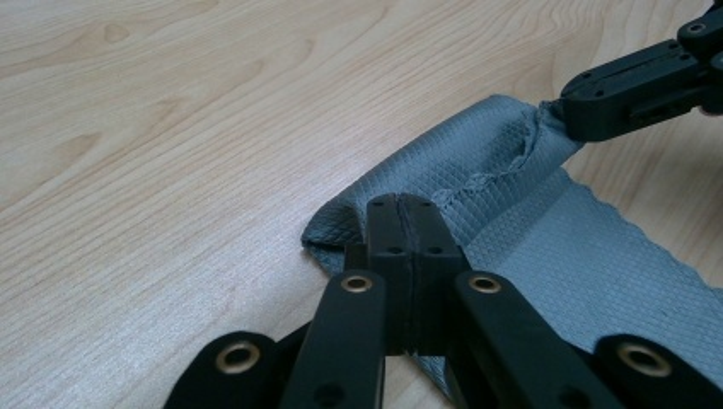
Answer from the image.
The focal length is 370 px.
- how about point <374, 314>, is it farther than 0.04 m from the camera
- Yes
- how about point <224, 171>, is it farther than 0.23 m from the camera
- No
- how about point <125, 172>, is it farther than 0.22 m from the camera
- No
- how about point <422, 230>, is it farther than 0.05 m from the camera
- Yes
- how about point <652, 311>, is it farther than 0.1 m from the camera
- Yes
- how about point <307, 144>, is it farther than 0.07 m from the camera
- Yes
